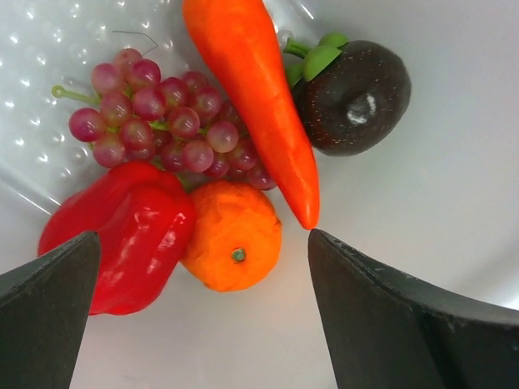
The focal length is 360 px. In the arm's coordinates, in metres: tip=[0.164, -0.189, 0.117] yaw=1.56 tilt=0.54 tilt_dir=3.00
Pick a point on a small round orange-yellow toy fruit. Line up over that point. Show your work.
Small round orange-yellow toy fruit: at (232, 255)
Going straight down, the gripper lands at: (193, 176)
Gap right in the image ≈ 0.020 m
Gap up in the image ≈ -0.042 m
Image right, in the arm's axes = (cos(yaw), sin(yaw)) = (cos(1.56), sin(1.56)) = (0.011, 1.000)
Image up, in the arm's axes = (-sin(yaw), cos(yaw)) = (-1.000, 0.011)
Move = gap right · image right + gap up · image up = 0.020 · (0.011, 1.000) + (-0.042) · (-1.000, 0.011) = (0.042, 0.020) m
New position = tip + move = (0.164, -0.189) + (0.042, 0.020) = (0.206, -0.169) m
Distance to move = √(0.042² + 0.020²) = 0.047 m
Lined up already (within 0.02 m)? 0.047 ≥ 0.02, so no
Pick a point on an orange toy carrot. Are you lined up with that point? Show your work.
Orange toy carrot: at (227, 18)
Going straight down, the gripper lands at: (193, 176)
Gap right in the image ≈ 0.016 m
Gap up in the image ≈ 0.087 m
Image right, in the arm's axes = (cos(yaw), sin(yaw)) = (cos(1.56), sin(1.56)) = (0.011, 1.000)
Image up, in the arm's axes = (-sin(yaw), cos(yaw)) = (-1.000, 0.011)
Move = gap right · image right + gap up · image up = 0.016 · (0.011, 1.000) + 0.087 · (-1.000, 0.011) = (-0.087, 0.017) m
New position = tip + move = (0.164, -0.189) + (-0.087, 0.017) = (0.077, -0.172) m
Distance to move = √((-0.087)² + 0.017²) = 0.089 m
Lined up (within 0.02 m)? 0.089 ≥ 0.02, so no
